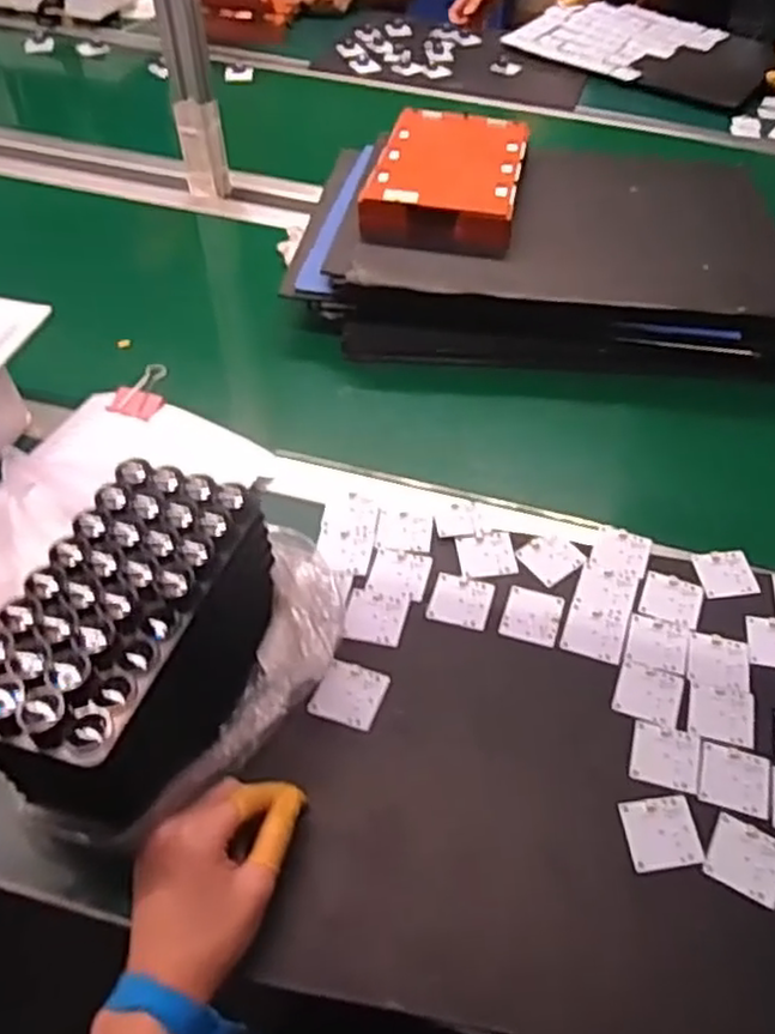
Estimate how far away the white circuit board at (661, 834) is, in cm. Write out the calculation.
Edge pixels: (651, 797), (669, 871)
Real span ≈ 5.1 cm
Span in pixels = √((669 - 651)² + (871 - 797)²) = 76 px
Focal length ≈ 800 px
Depth = focal length · real span / span in pixels = 800 · 5.1 / 76 = 53.7 cm
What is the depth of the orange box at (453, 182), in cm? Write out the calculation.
Edge pixels: (364, 180), (517, 200)
Real span ≈ 18.5 cm
Span in pixels = √((517 - 364)² + (200 - 180)²) = 154 px
Depth = focal length · real span / span in pixels = 800 · 18.5 / 154 = 96.1 cm
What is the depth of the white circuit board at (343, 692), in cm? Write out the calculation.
Edge pixels: (316, 686), (380, 708)
Real span ≈ 5.0 cm
Span in pixels = √((380 - 316)² + (708 - 686)²) = 68 px
Depth = focal length · real span / span in pixels = 800 · 5.0 / 68 = 58.8 cm
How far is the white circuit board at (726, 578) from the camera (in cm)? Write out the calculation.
Edge pixels: (696, 575), (755, 575)
Real span ≈ 5.1 cm
Span in pixels = 755 - 696 = 59 px
Depth = focal length · real span / span in pixels = 800 · 5.1 / 59 = 69.2 cm
